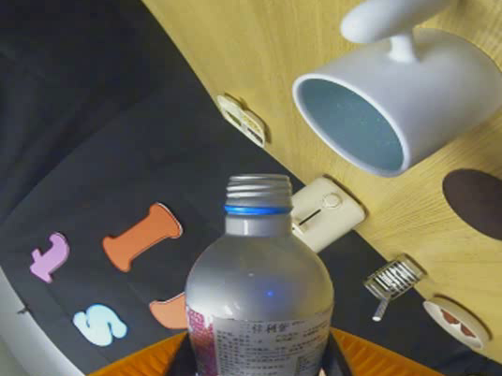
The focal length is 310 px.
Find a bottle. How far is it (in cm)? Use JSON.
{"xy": [259, 299], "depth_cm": 10.3}
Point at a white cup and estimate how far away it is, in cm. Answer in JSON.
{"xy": [399, 103], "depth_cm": 8.3}
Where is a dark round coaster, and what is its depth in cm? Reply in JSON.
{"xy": [486, 205], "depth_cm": 19.1}
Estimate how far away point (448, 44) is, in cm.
8.2
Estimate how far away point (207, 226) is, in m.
0.920
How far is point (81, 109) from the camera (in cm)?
75.2
